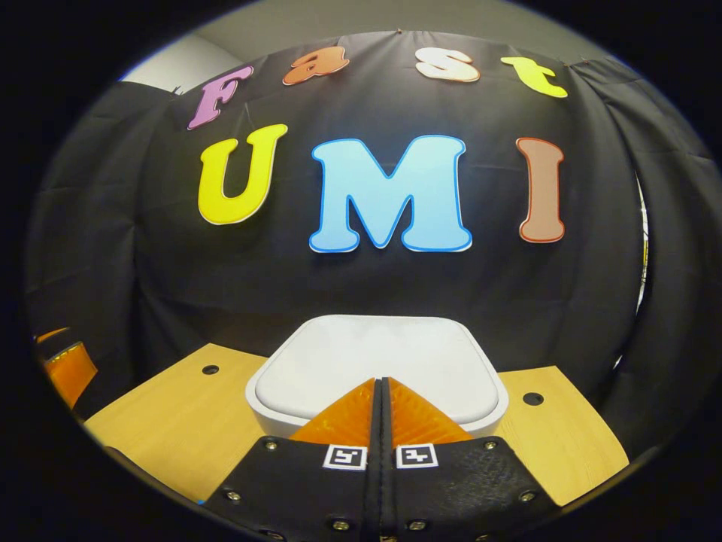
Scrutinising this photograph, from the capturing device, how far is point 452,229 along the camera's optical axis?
45.7 centimetres

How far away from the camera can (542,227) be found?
0.437m

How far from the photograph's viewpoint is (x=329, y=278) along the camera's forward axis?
1.776 ft

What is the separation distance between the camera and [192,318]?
0.657m

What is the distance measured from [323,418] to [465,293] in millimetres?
481

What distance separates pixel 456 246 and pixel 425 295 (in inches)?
5.60

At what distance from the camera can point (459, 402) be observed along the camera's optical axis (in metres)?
0.132

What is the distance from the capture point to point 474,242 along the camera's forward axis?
471 millimetres

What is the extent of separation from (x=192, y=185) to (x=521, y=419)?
43.90 inches

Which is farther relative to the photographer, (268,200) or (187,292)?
(187,292)

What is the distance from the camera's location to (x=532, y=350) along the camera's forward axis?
0.503 meters

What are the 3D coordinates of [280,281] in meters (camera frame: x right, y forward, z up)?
(-0.197, 0.567, -0.029)

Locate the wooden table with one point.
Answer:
(183,429)

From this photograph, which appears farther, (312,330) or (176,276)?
(176,276)

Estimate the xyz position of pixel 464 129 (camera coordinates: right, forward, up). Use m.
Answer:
(0.225, 0.421, 0.370)

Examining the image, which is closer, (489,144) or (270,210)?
(489,144)

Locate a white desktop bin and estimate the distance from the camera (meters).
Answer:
(379, 360), 0.201 meters

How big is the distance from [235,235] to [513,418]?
0.831m

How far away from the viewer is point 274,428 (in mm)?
121
